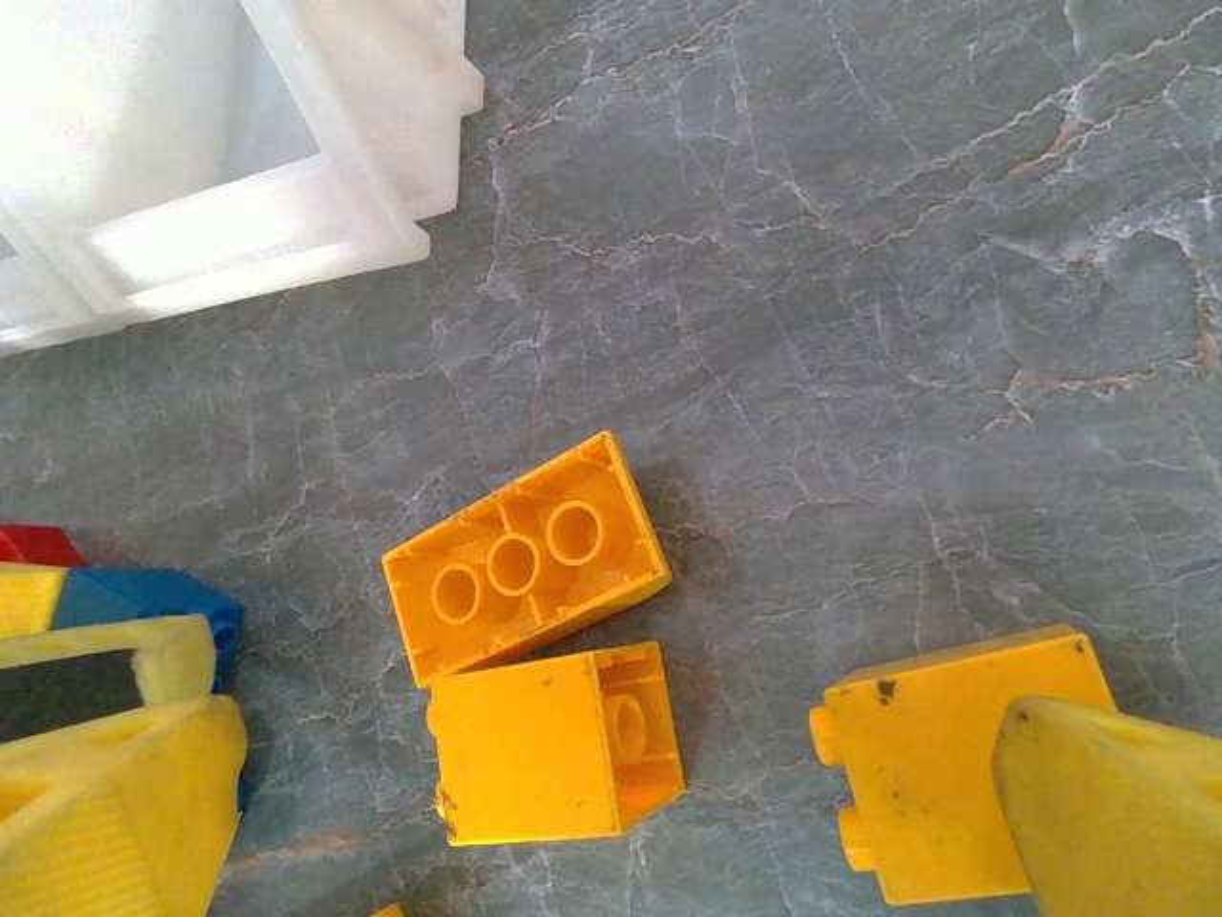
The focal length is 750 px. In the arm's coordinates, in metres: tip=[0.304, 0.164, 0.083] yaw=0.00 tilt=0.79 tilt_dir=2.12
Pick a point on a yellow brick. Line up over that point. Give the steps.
Yellow brick: pixel (909, 726)
Spot straight below the gripper: (775, 682)
Error right in the picture: about 0.029 m
Error up in the picture: about -0.002 m
Picture right, in the arm's axes = (cos(yaw), sin(yaw)) = (cos(0.00), sin(0.00)) = (1.000, 0.000)
Picture up, in the arm's axes = (-sin(yaw), cos(yaw)) = (0.000, 1.000)
Move = error right * picture right + error up * picture up = 0.029 * (1.000, 0.000) + (-0.002) * (0.000, 1.000) = (0.029, -0.002) m
Target = tip + move = (0.304, 0.164) + (0.029, -0.002) = (0.333, 0.162) m
Length of the move = sqrt(0.029^2 + (-0.002)^2) = 0.029 m
Lined up before the move (within 0.02 m)? 0.029 >= 0.02, so no
